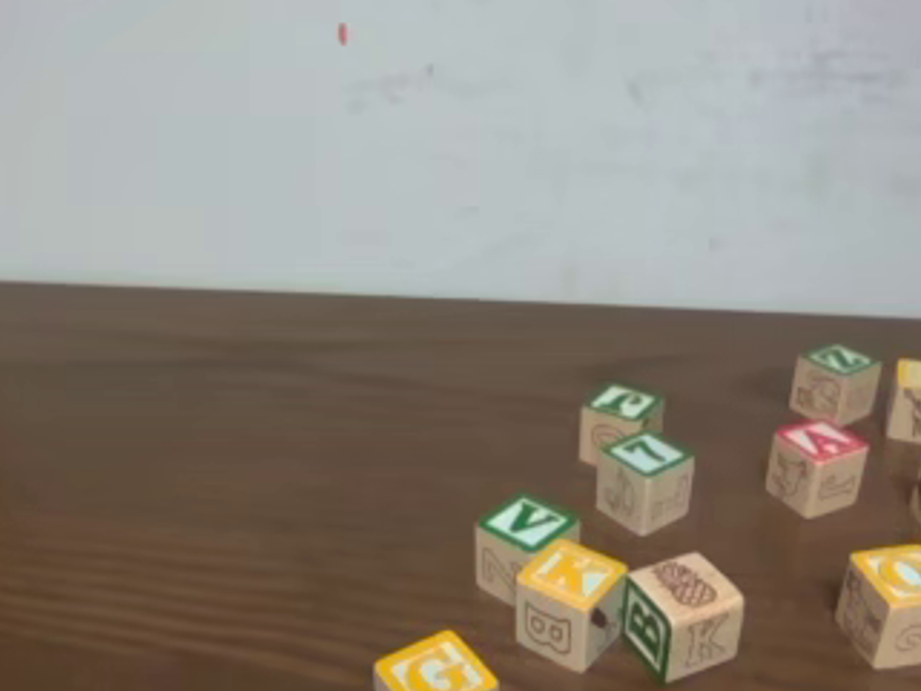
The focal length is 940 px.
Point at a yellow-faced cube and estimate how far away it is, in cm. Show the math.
Position in the image: (902, 603)
Edges: (902, 546), (902, 666)
Span in the image = 666 − 546 = 120 px
True span ≈ 4.2 cm
Depth = focal length × true span / span in the image = 940 × 4.2 / 120 = 32.9 cm
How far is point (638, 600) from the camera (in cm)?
32.6
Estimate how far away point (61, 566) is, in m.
0.396
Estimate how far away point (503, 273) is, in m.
0.620
